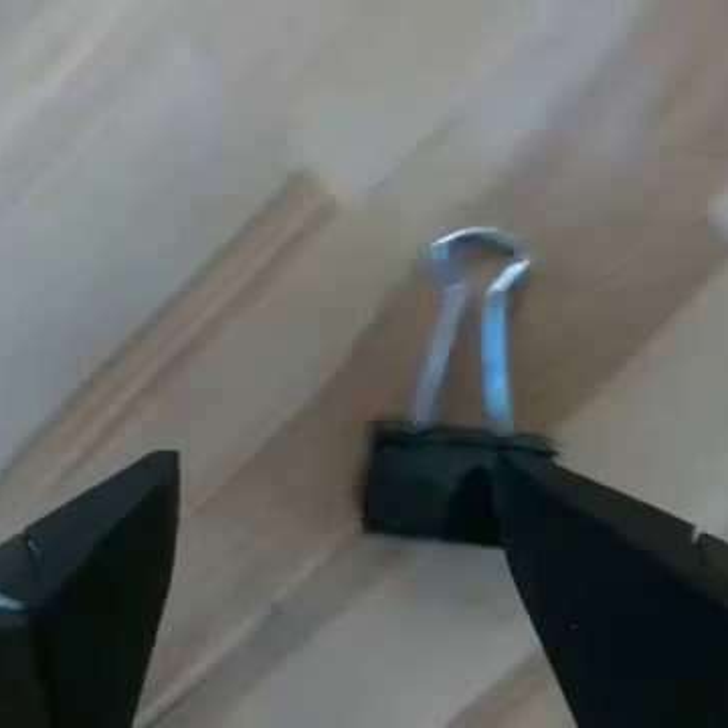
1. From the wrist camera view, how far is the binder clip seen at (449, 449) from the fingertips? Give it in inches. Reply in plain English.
Distance from the fingertips to the binder clip seen at (449, 449): 1.0 in.
